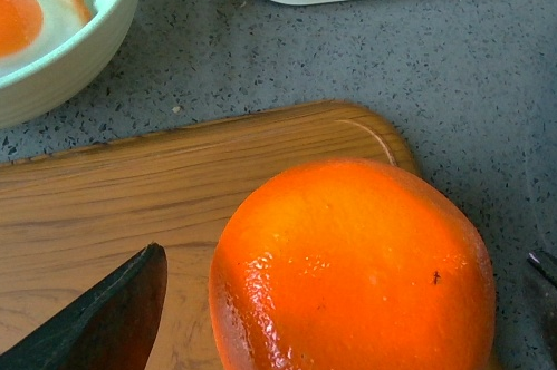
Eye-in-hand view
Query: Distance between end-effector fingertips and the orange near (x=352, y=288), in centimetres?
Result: The orange near (x=352, y=288) is 1.1cm away.
